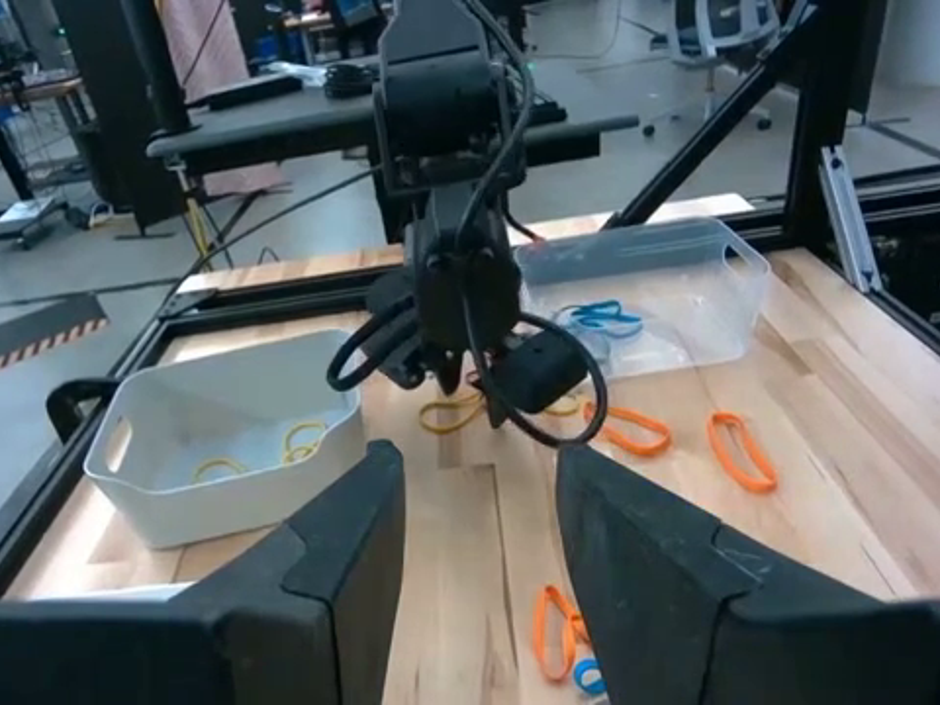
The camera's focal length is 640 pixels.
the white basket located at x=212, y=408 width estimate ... 190 millimeters
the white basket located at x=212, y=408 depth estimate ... 553 millimeters
